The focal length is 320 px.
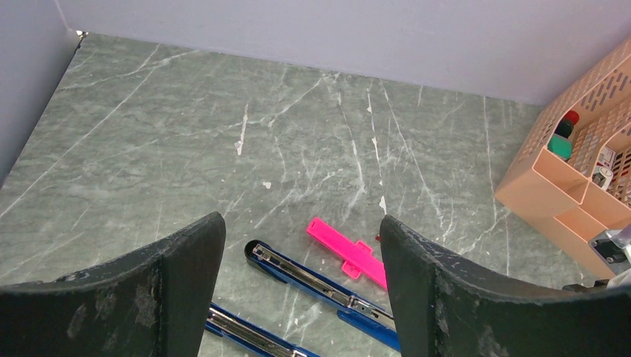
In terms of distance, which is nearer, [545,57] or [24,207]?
[24,207]

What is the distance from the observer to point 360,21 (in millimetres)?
555

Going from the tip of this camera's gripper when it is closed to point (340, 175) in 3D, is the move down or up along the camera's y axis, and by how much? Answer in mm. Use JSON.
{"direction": "up", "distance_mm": 26}

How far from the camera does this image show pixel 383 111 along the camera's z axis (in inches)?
23.67

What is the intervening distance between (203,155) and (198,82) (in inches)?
5.81

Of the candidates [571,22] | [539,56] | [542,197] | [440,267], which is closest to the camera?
[440,267]

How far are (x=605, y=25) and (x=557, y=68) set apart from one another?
0.309 feet

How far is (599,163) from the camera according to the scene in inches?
24.78

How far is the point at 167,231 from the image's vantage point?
15.97 inches

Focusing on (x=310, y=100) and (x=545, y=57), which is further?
(x=545, y=57)

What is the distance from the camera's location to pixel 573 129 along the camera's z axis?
0.661m

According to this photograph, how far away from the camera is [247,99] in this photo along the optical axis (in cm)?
54.6

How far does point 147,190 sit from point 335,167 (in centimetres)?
27.2

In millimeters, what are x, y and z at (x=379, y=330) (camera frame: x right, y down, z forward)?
(79, 183, 390)

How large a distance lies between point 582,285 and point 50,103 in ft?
2.793

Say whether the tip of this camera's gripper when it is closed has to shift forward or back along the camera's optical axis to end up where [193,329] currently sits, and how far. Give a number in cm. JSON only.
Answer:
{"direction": "back", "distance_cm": 3.8}

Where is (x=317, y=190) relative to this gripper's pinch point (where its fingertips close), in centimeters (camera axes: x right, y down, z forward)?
(1.0, -0.2, 33.3)

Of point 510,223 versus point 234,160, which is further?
point 510,223

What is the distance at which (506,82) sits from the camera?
671 mm

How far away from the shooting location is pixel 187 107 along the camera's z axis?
511mm

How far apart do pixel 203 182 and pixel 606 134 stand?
0.694m

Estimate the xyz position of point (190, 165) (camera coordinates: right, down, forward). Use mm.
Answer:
(-179, -21, 460)

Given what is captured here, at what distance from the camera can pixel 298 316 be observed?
0.388m

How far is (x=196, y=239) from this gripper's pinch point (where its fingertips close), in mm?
51

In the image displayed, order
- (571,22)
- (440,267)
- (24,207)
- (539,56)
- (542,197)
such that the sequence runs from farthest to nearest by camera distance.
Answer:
(539,56)
(571,22)
(542,197)
(24,207)
(440,267)

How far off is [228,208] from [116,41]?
37.6 cm

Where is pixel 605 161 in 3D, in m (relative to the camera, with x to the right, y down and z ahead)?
(0.581, -0.037, 0.635)
